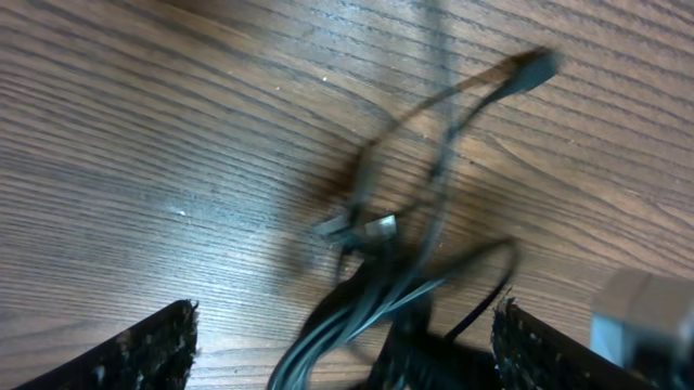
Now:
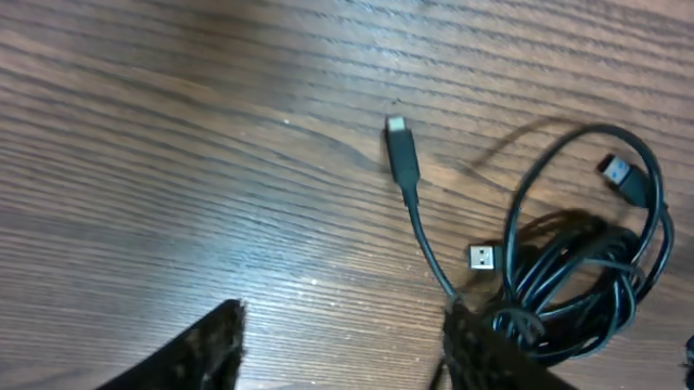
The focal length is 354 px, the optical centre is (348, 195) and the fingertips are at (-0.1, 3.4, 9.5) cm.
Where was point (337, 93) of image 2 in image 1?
[380, 53]
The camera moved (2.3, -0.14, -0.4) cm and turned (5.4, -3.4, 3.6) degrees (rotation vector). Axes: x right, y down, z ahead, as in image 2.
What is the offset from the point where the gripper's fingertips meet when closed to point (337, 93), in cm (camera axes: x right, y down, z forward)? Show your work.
Same point in image 1: (380, 53)
Lens distortion: small
Without the rotation = (380, 53) rotated by (-5.4, 3.4, -3.6) degrees = (392, 87)
Parallax in x = 392 - 337 = 55 px
Pixels from centre = 392 - 348 = 44 px
Depth = (focal length · move right - pixels from centre · move ahead) / parallax = (354 · 2.3 - 44 · (-0.4)) / 55 = (814.2 - (-17.6)) / 55 = 831.8 / 55 = 15.1 cm
Right of the camera = (x - centre x) · depth / focal length = (337 - 348) · 15.1 / 354 = -0.5 cm
Down from the camera = (y - centre y) · depth / focal length = (93 - 195) · 15.1 / 354 = -4.4 cm
From the fingertips = (right, down, depth) - fingertips = (-0.5, -4.4, 15.1) - (-0.1, 3.4, 9.5) = (-0.4, -7.8, 5.6) cm
If I closed now, would that point be between the fingertips? no
